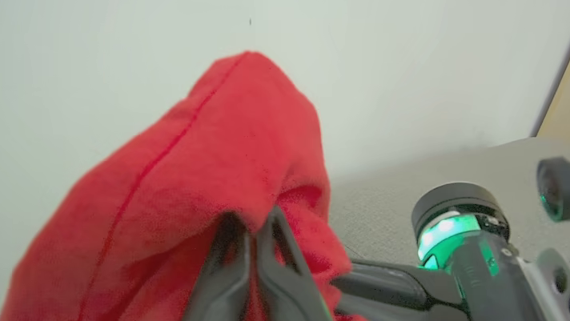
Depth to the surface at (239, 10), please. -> Around 600 millimeters
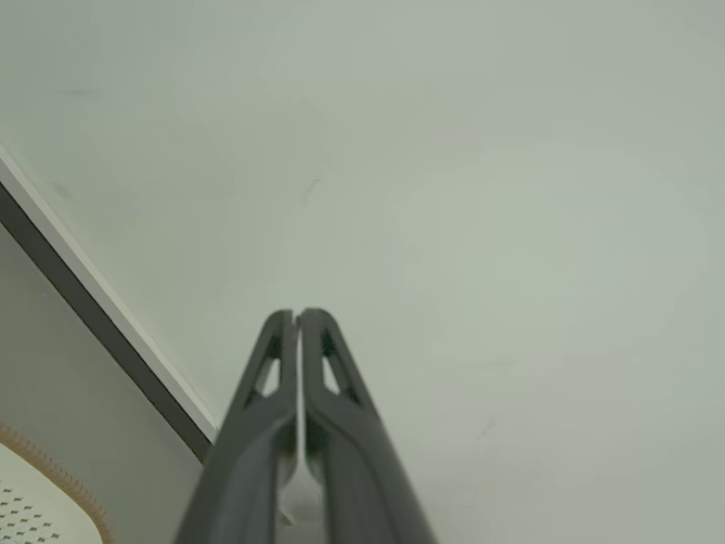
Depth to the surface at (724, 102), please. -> Around 543 millimeters
